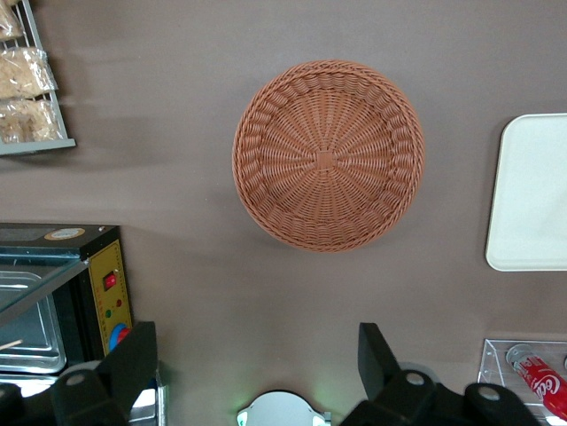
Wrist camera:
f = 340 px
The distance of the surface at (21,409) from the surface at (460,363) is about 74.3cm.
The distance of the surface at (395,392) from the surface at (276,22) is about 55.2cm.
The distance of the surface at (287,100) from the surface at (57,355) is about 57.9cm.
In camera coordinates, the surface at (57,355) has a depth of 58.7cm.
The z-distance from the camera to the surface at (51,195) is 63.3cm.
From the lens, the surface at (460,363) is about 66.9cm away.
